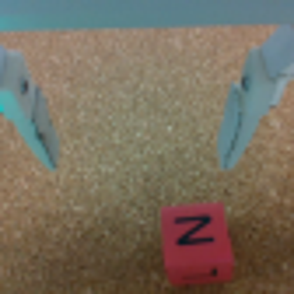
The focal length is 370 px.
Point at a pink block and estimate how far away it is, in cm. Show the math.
Pixel: (197, 250)
Opposite edges: (166, 243), (229, 243)
Apparent size = 229 - 166 = 63 px
Physical size: about 3.3 cm
Distance from the camera = focal length * physical size / apparent size = 370 * 3.3 / 63 = 19.4 cm
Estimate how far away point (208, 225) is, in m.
0.198
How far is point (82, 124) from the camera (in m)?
0.303
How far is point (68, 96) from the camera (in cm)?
32.6
